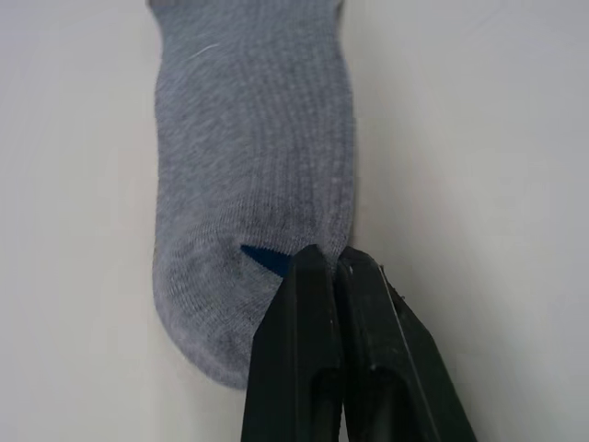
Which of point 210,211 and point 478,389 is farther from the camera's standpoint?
point 210,211

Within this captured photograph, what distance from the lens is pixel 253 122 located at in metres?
0.109

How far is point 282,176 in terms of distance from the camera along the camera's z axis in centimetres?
10.1

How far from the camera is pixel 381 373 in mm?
57

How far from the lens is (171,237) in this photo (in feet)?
0.357

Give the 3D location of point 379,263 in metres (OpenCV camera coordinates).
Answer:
(0.022, 0.011, 0.093)

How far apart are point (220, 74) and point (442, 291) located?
0.094 meters

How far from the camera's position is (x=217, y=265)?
9.9cm

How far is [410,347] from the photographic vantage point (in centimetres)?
6.1

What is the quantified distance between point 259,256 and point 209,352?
1.12 inches

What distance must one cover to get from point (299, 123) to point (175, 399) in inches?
3.39

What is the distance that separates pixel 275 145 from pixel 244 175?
1.2 centimetres

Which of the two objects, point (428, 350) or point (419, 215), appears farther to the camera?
point (419, 215)

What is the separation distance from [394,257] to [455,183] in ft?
0.083

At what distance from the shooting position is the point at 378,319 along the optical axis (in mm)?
65

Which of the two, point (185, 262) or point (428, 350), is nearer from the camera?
point (428, 350)

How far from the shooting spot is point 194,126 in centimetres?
12.1

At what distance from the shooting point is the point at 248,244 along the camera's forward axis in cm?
9.9

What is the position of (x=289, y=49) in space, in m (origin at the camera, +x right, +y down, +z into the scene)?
(-0.002, -0.052, 0.110)

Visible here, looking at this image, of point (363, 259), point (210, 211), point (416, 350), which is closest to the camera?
point (416, 350)

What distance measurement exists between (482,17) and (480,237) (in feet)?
0.211

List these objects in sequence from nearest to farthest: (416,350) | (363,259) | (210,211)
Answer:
(416,350) → (363,259) → (210,211)

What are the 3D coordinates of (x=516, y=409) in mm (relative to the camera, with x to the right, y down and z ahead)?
(47, 40, 76)
